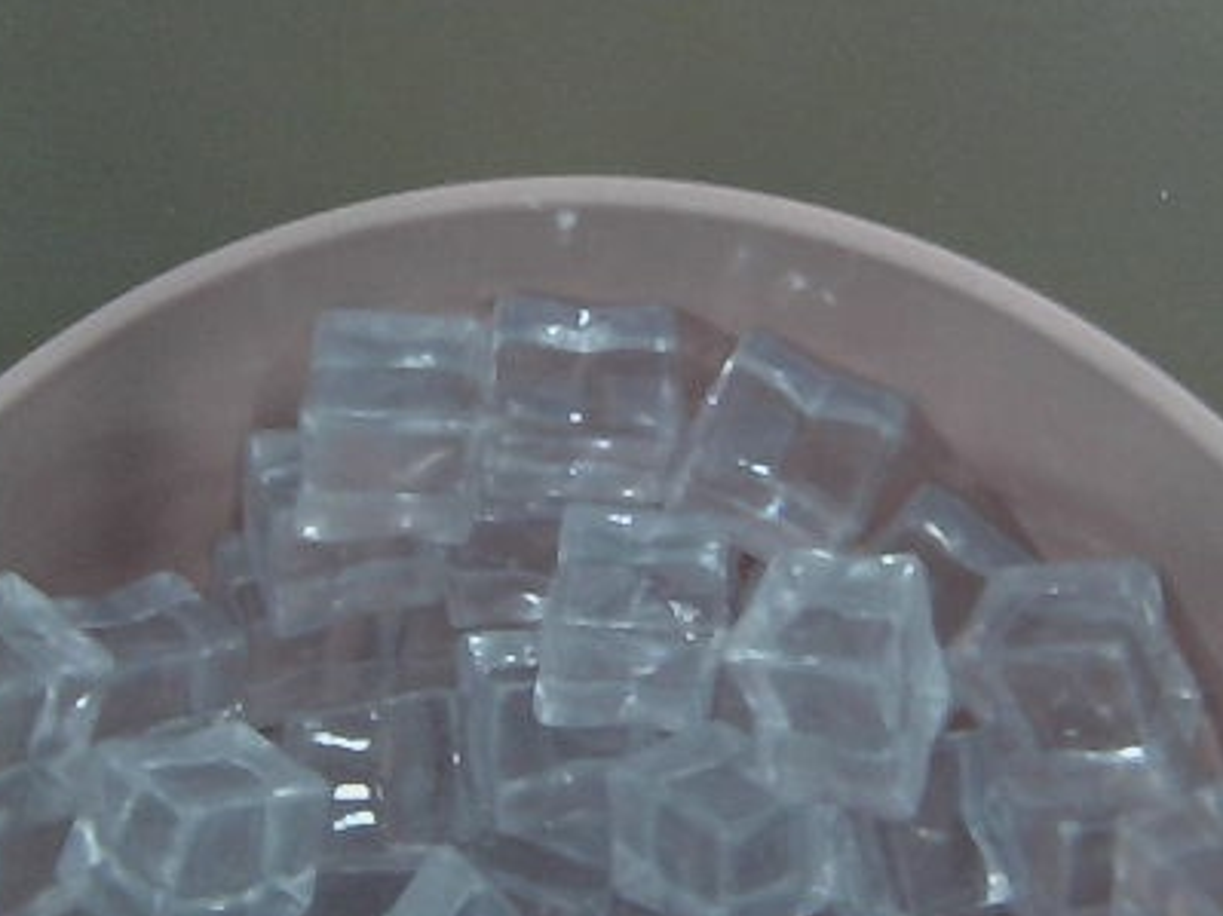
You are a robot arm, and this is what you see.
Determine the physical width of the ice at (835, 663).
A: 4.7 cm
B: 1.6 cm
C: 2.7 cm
C
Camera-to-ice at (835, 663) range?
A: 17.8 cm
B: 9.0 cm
A
